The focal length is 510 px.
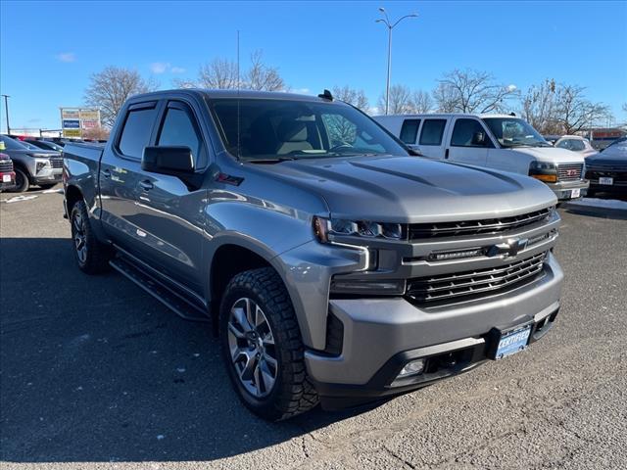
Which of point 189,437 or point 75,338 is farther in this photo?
point 75,338

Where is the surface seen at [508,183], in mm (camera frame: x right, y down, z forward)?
(1122, -295, 2930)

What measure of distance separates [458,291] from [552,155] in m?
7.96

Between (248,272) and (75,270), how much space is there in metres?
4.17

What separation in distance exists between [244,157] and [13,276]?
4169mm

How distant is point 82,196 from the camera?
582 cm

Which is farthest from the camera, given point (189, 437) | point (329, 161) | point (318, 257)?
point (329, 161)

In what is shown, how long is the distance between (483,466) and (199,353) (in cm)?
217

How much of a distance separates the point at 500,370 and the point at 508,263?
1.19 meters

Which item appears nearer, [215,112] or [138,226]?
[215,112]

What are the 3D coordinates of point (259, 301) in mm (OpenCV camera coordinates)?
(-289, 352, 2713)

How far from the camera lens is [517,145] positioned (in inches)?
388

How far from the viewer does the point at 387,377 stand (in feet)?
7.84

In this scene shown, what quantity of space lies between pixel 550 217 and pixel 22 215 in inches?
410

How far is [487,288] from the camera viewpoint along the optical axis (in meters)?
2.60

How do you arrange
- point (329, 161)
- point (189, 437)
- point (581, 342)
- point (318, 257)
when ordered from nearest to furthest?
point (318, 257)
point (189, 437)
point (329, 161)
point (581, 342)

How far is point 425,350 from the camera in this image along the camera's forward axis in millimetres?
2373

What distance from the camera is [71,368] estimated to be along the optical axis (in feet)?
11.9

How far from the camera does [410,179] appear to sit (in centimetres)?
279

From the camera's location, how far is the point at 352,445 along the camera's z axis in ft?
8.95

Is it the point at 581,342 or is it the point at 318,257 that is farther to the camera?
the point at 581,342

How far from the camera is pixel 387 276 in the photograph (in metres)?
2.35

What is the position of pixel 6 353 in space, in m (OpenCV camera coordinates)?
(-2.33, 0.90, 3.87)
